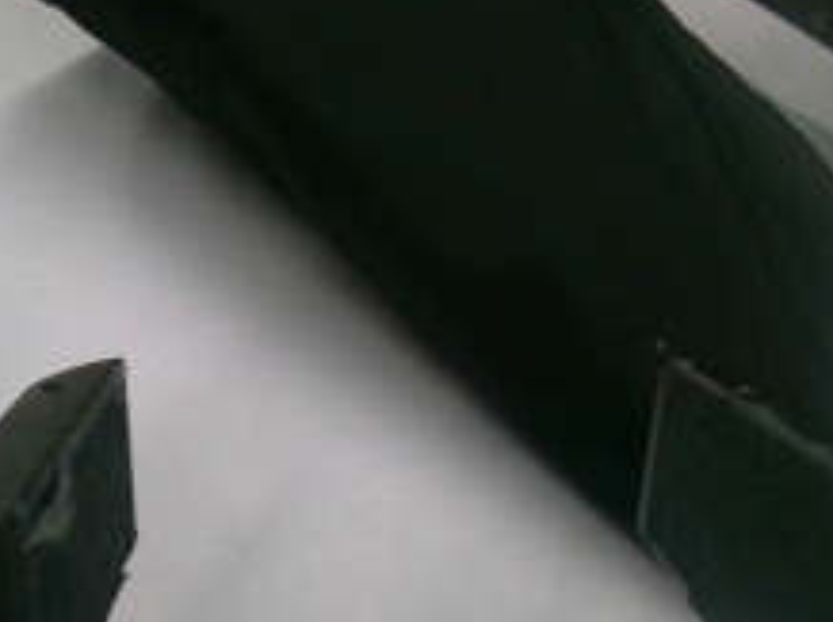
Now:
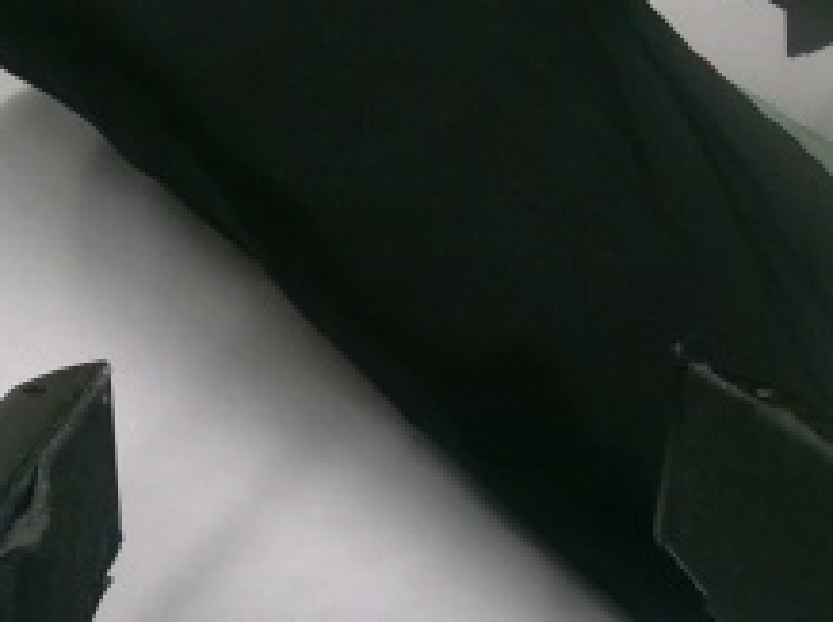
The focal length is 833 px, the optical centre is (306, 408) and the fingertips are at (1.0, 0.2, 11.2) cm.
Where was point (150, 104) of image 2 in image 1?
[209, 57]
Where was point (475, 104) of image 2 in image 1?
[492, 64]
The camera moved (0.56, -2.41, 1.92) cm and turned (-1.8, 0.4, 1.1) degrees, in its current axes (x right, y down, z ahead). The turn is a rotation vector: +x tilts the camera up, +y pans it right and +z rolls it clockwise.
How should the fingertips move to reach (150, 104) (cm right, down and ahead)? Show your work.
Match in image 1: (209, 57)
Lens distortion: small
Without the rotation = (209, 57) rotated by (1.8, -0.4, -1.1) degrees = (195, 27)
Parallax in y = 27 - 104 = -77 px
Pixels from centre = 27 - 408 = -381 px
Depth = (focal length × move down - pixels from centre × move ahead) / parallax = (833 × (-2.41) - (-381) × 1.92) / (-77) = (-2007.53 - (-731.52)) / (-77) = -1276.01 / (-77) = 16.6 cm
Right of the camera = (x - centre x) × depth / focal length = (150 - 306) × 16.6 / 833 = -3.1 cm
Down from the camera = (y - centre y) × depth / focal length = (104 - 408) × 16.6 / 833 = -6.1 cm
From the fingertips = (right, down, depth) - fingertips = (-3.1, -6.1, 16.6) - (1.0, 0.2, 11.2) = (-4.1, -6.3, 5.4) cm
Between the fingers? no
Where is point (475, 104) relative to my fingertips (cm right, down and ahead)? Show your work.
Match in image 1: (492, 64)
Lens distortion: small
Without the rotation = (492, 64) rotated by (1.8, -0.4, -1.1) degrees = (481, 30)
Parallax in y = 30 - 104 = -74 px
Pixels from centre = 30 - 408 = -378 px
Depth = (focal length × move down - pixels from centre × move ahead) / parallax = (833 × (-2.41) - (-378) × 1.92) / (-74) = (-2007.53 - (-725.76)) / (-74) = -1281.77 / (-74) = 17.3 cm
Right of the camera = (x - centre x) × depth / focal length = (475 - 306) × 17.3 / 833 = 3.5 cm
Down from the camera = (y - centre y) × depth / focal length = (104 - 408) × 17.3 / 833 = -6.3 cm
From the fingertips = (right, down, depth) - fingertips = (3.5, -6.3, 17.3) - (1.0, 0.2, 11.2) = (2.5, -6.5, 6.1) cm
Between the fingers? no
